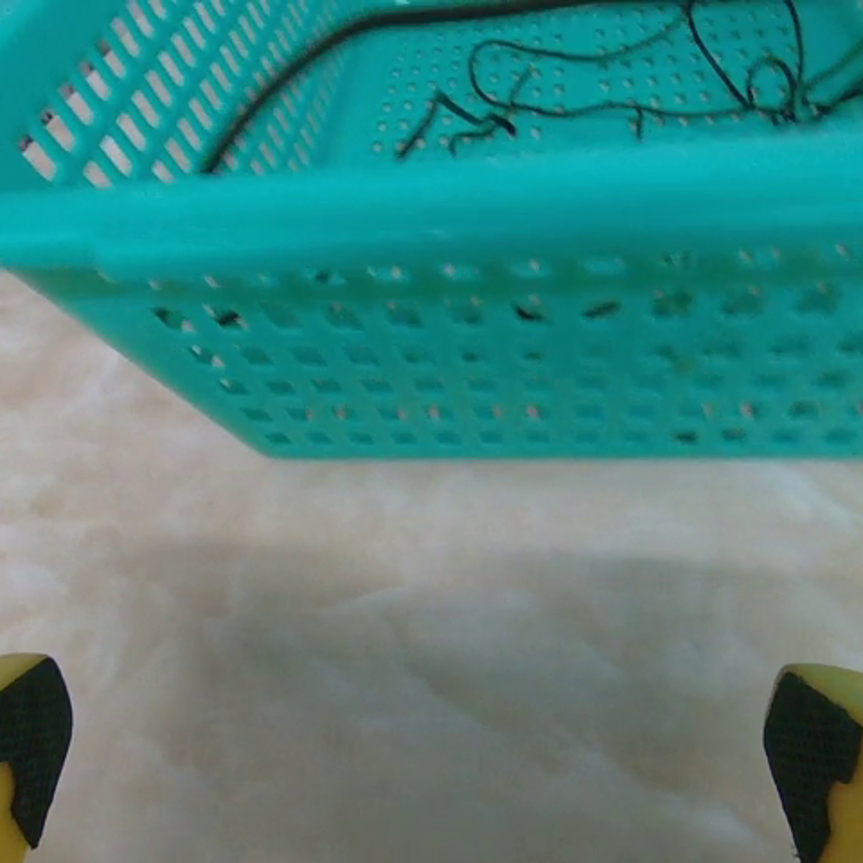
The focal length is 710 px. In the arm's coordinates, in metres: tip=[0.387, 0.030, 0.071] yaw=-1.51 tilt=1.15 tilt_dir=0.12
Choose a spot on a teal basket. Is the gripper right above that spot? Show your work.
Teal basket: at (606, 283)
Going straight down, the gripper lands at: (452, 799)
Offset right in the picture ≈ 0.032 m
Offset up in the picture ≈ 0.051 m
Picture right, in the arm's axes = (cos(yaw), sin(yaw)) = (cos(-1.51), sin(-1.51)) = (0.061, -0.998)
Picture up, in the arm's axes = (-sin(yaw), cos(yaw)) = (0.998, 0.061)
Move = offset right × picture right + offset up × picture up = 0.032 × (0.061, -0.998) + 0.051 × (0.998, 0.061) = (0.053, -0.029) m
Target = tip + move = (0.387, 0.030) + (0.053, -0.029) = (0.440, 0.001) m
Length of the move = √(0.053² + (-0.029)²) = 0.060 m
Lined up (within 0.02 m)? 0.060 ≥ 0.02, so no
